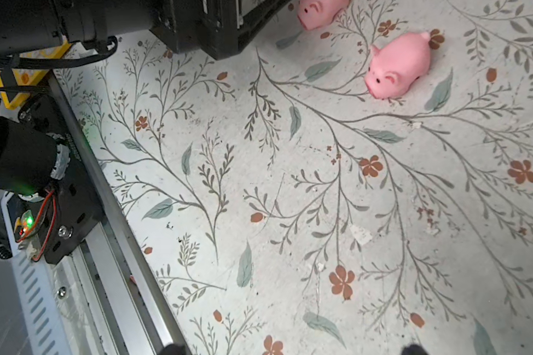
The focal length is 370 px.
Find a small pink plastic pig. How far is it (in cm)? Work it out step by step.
Position in the image: (401, 60)
Edges: (369, 65), (429, 65)
Size in pixels = 429 - 369 = 60 px
Physical size ≈ 3.9 cm
Distance = focal length × physical size / size in pixels = 370 × 3.9 / 60 = 24.1 cm
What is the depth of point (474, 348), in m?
0.20
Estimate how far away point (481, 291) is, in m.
0.20
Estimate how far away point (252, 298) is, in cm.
25.7
